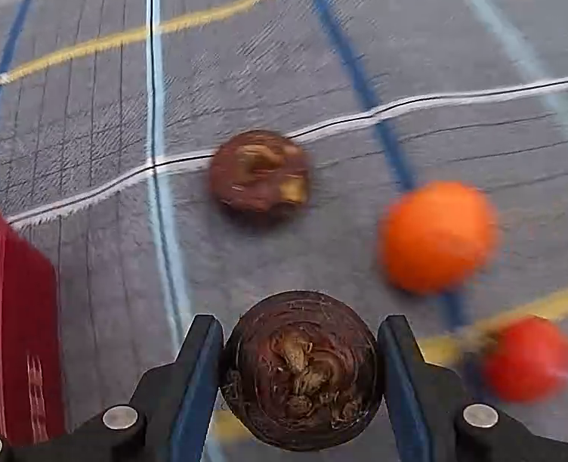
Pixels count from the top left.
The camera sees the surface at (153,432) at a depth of 75mm.
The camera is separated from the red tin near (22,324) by 144mm.
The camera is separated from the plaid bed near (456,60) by 228mm.
